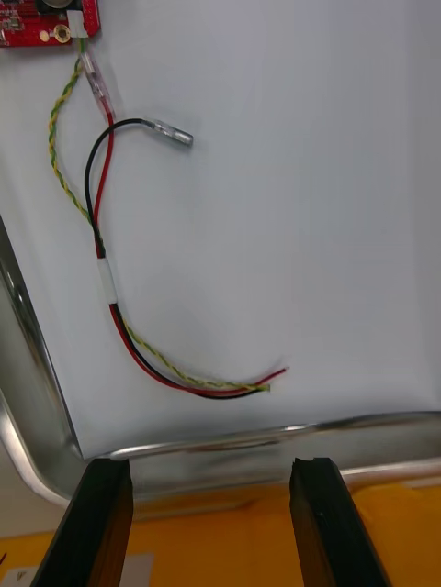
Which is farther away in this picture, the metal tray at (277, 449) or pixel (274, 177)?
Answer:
The metal tray at (277, 449) is further.
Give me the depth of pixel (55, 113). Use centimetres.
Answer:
Around 15.3 cm.
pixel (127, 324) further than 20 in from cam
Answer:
no
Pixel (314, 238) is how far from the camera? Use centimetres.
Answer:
I'd say 16.7 cm.
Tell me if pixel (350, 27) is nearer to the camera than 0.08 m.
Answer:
no
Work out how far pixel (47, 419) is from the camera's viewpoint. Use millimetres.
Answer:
The camera is 194 mm from pixel (47, 419).
